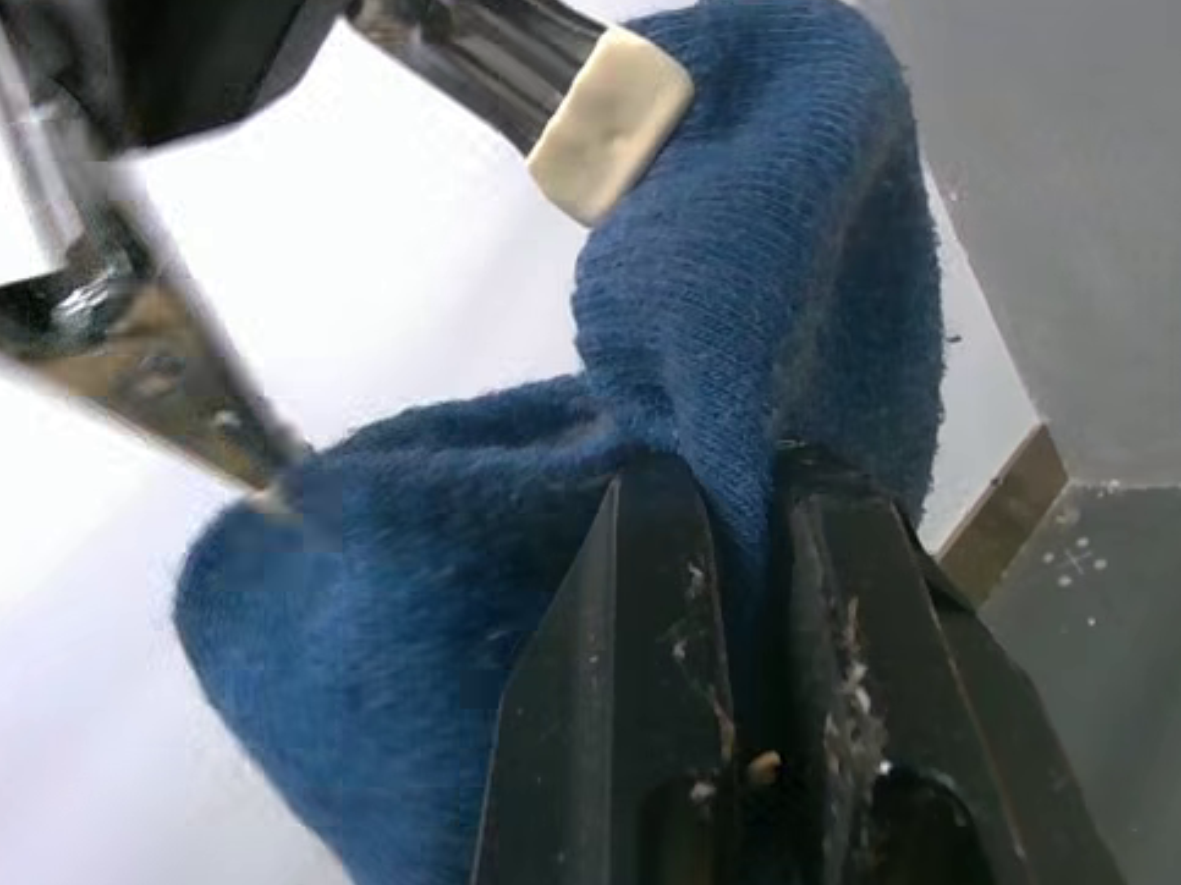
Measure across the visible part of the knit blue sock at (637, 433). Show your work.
Physical size: about 9.7 cm
Edges: (308, 825), (911, 109)
Size in the image = sqrt((911 - 308)^2 + (825 - 109)^2) = 936 px
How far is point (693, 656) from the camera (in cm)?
6.6
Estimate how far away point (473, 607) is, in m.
0.09
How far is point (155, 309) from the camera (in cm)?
8.5
